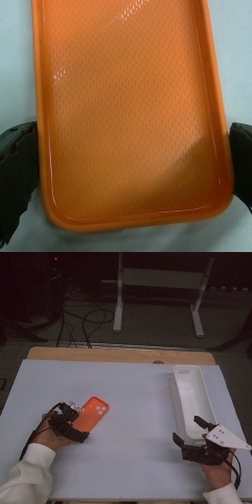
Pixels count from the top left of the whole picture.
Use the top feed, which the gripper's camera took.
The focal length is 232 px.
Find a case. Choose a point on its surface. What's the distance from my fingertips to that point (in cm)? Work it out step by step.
Where the fingertips would meet: pixel (132, 131), depth ≈ 11.2 cm
Case: pixel (131, 107), depth ≈ 9.2 cm
Forward = object depth − fingertip depth = 9.2 − 11.2 = -2.0 cm
Right of the fingertips ≈ -0.2 cm
Down from the fingertips ≈ -1.0 cm
Straight-line distance = √(forward² + right² + down²) = √((-2.0)² + (-0.2)² + (-1.0)²) = 2.2 cm
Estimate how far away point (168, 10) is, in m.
0.098
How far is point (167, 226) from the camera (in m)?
0.094
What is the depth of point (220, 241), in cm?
9.5
